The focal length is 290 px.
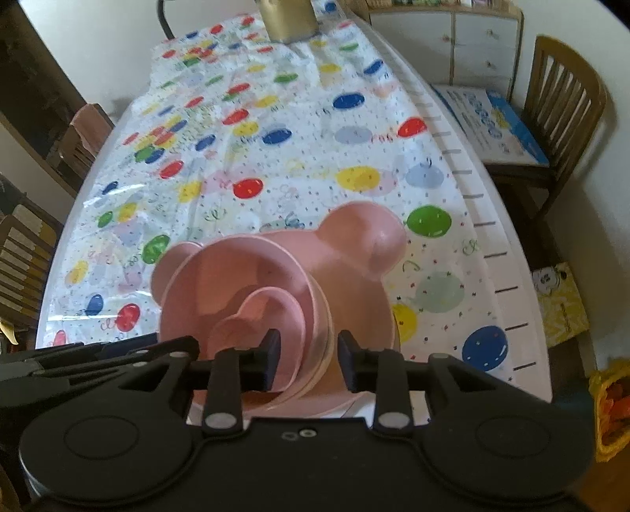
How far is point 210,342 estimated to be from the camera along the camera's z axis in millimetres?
177

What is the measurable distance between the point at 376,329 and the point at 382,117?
32.5 centimetres

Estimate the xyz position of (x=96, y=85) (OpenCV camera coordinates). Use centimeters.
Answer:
(-100.8, -86.2, 90.2)

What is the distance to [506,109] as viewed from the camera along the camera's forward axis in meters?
0.735

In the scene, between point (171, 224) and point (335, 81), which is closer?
point (171, 224)

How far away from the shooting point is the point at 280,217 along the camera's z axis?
13.34 inches

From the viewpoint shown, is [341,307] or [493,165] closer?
[341,307]

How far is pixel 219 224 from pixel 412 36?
2.893 feet

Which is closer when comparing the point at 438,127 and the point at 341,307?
the point at 341,307

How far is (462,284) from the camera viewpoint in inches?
9.83

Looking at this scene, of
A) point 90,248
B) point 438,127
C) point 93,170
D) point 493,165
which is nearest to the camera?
point 438,127

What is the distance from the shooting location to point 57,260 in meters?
0.442

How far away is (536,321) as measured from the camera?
0.707 feet

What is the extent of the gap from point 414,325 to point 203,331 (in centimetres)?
17.6

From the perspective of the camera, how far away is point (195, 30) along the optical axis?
728 mm

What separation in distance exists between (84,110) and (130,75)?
0.263 m

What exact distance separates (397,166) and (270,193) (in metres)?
0.162

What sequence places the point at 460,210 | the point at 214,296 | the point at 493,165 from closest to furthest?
the point at 214,296
the point at 460,210
the point at 493,165

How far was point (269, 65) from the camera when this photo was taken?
0.556m

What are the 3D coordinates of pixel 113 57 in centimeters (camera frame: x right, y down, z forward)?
(-85.9, -92.3, 81.2)

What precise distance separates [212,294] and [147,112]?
2.366 ft

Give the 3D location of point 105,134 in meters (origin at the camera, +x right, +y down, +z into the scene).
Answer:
(-0.945, -0.620, 1.009)

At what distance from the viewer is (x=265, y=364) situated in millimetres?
98
